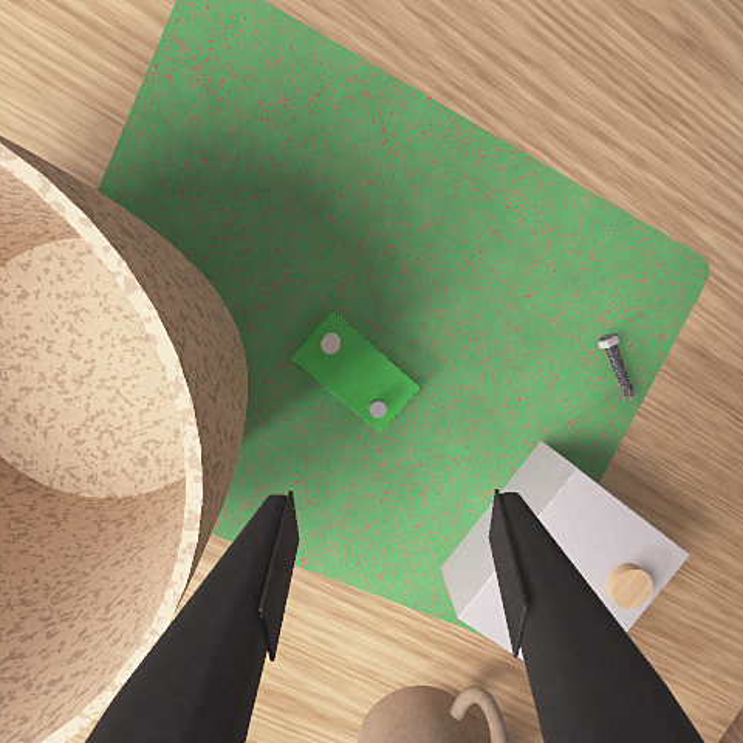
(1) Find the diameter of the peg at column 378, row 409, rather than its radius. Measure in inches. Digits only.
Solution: 0.4
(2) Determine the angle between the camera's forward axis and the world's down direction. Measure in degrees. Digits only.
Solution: 9
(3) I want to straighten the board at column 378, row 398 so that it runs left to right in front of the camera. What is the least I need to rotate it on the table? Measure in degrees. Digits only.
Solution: 41
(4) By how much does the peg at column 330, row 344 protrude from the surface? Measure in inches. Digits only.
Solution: 0.8
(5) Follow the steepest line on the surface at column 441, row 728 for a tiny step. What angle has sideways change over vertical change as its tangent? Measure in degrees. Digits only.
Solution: 5
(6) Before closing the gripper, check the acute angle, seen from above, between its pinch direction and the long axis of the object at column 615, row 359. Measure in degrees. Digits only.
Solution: 65
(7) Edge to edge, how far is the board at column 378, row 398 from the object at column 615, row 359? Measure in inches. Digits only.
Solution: 4.8
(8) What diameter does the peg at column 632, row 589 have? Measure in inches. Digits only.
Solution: 1.0
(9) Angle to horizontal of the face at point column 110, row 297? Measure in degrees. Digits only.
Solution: 0
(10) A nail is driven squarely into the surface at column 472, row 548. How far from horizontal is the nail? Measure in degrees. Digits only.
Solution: 0
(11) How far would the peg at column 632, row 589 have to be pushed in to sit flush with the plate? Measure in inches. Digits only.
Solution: 0.3
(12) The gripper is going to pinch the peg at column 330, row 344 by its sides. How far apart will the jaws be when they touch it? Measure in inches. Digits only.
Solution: 0.4
